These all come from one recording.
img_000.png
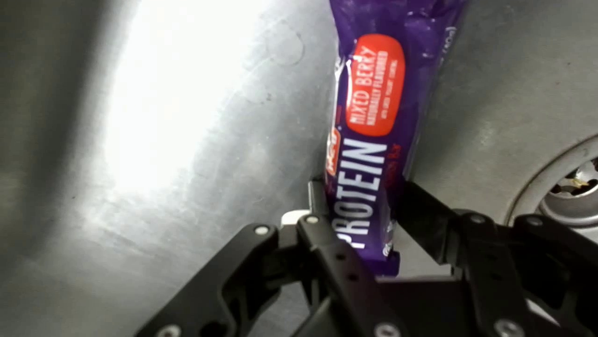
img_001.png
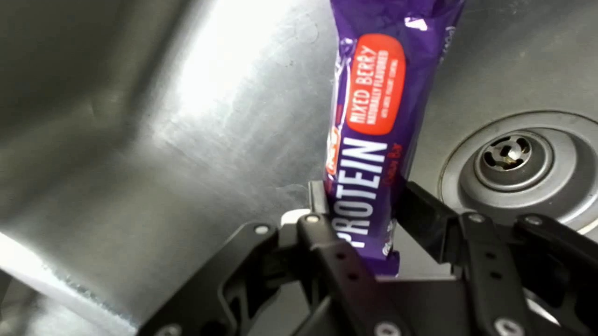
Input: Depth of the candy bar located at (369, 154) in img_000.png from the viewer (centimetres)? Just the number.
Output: 13.5
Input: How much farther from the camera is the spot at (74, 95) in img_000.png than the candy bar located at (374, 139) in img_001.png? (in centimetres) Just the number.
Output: 2.0
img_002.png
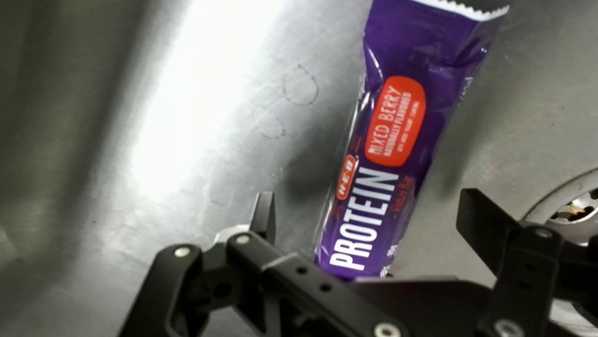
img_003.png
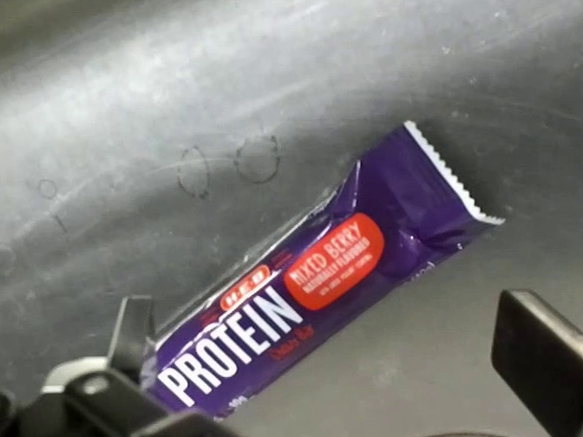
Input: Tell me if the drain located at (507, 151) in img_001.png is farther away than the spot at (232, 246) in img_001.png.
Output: yes
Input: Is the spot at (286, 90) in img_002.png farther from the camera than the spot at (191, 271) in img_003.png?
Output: no
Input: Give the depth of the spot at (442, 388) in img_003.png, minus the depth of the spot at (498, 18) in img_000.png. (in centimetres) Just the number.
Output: 12.0
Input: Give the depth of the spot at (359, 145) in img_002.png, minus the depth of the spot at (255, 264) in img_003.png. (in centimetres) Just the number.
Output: -8.9
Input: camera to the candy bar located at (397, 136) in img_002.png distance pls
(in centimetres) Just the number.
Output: 13.7
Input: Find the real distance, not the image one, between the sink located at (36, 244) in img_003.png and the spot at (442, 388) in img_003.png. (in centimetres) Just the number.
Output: 16.3
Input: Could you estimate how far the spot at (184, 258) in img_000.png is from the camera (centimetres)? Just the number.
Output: 19.7
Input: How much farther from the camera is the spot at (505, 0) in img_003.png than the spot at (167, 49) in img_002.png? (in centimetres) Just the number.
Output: 5.7
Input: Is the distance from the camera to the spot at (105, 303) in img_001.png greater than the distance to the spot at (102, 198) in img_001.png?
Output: no
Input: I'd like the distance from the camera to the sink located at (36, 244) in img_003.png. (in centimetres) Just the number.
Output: 23.0
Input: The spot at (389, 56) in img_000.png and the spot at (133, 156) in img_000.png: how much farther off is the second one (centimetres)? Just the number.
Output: 5.4
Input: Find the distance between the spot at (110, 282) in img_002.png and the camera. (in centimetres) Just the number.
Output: 19.3
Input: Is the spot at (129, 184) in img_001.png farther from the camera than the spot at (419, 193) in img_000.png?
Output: yes
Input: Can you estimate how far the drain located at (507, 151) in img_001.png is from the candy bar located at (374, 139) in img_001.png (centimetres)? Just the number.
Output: 18.6
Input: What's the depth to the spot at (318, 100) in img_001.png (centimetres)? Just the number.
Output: 23.7
